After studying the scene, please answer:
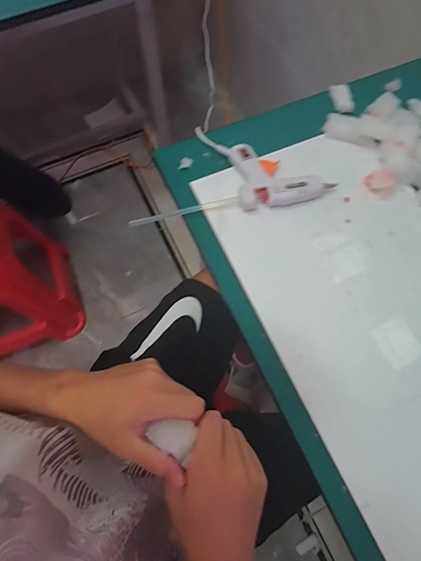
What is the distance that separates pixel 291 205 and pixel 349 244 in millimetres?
98

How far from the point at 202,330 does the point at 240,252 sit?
0.662 feet

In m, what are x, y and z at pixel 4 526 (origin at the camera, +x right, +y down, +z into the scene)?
(-0.121, 0.144, 0.200)

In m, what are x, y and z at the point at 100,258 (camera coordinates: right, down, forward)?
(-0.425, -0.087, 1.313)

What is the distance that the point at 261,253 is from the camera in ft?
1.548

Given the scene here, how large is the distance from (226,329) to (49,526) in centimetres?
42.9

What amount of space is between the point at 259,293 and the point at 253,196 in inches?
5.36

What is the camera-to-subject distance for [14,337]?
3.322 ft

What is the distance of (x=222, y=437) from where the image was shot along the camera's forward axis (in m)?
0.294

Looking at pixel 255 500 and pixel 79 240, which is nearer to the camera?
pixel 255 500

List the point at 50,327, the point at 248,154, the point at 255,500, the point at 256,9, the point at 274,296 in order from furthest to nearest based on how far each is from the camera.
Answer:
the point at 256,9 > the point at 50,327 > the point at 248,154 > the point at 274,296 > the point at 255,500

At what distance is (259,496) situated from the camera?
11.33 inches

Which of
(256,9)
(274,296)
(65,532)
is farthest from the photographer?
(256,9)

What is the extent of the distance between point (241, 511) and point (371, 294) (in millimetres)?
304

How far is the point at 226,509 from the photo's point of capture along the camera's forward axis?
0.269m

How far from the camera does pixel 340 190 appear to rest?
503 mm

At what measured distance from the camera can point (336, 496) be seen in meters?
0.369

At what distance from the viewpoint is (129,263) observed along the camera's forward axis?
1309mm

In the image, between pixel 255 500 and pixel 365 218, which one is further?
pixel 365 218

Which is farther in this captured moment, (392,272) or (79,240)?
(79,240)

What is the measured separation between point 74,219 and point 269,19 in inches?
40.44

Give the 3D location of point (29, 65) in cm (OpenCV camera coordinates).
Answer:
(-71.6, -85.0, 134.1)

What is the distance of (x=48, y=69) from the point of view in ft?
4.654
